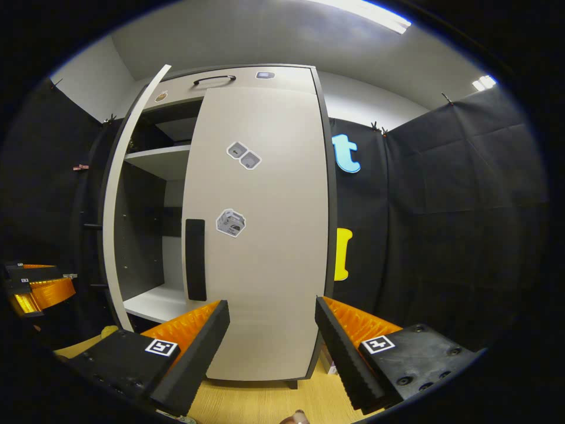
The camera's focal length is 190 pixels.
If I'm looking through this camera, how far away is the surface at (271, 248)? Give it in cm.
27.3 cm
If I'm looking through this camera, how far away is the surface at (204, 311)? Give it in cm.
11.3 cm
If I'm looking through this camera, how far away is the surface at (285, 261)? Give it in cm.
27.4 cm
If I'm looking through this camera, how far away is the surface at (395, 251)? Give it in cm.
91.0 cm
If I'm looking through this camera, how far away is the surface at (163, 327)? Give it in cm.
7.6 cm
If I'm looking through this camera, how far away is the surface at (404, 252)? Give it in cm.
85.2 cm
